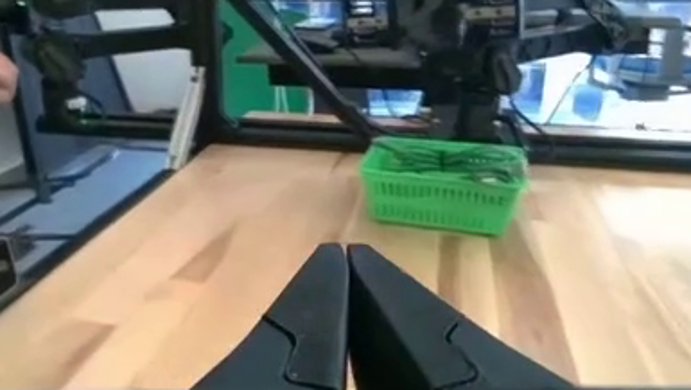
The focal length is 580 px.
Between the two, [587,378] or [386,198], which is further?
[386,198]

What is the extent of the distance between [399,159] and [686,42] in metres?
2.693

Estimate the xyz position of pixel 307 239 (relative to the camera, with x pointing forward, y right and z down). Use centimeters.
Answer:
(54.1, -3.6, 4.1)

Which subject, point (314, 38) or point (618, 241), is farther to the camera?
point (314, 38)

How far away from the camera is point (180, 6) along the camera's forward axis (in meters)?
0.741

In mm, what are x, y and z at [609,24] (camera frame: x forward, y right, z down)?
(836, 368, -240)

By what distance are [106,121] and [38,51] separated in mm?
136

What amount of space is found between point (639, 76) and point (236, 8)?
2.616 meters

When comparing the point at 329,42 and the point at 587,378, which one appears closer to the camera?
the point at 587,378

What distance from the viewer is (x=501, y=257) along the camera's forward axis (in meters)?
0.519

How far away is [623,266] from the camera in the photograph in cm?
51.1

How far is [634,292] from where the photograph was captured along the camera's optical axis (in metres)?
0.476

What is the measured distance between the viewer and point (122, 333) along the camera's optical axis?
0.403 metres

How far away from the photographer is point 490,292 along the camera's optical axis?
0.469 meters

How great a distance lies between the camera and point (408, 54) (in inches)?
43.39

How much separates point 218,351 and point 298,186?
30.1 centimetres

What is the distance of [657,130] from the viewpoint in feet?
2.756

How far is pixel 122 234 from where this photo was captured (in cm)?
54.3

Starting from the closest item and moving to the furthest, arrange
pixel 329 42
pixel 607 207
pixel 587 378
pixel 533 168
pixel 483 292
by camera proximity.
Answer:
1. pixel 587 378
2. pixel 483 292
3. pixel 607 207
4. pixel 533 168
5. pixel 329 42

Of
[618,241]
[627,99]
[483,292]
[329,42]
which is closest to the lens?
[483,292]

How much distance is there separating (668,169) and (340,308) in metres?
0.759

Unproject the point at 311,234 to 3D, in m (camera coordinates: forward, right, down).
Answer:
(0.553, -0.033, 0.037)

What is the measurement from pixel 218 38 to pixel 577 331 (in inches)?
21.71
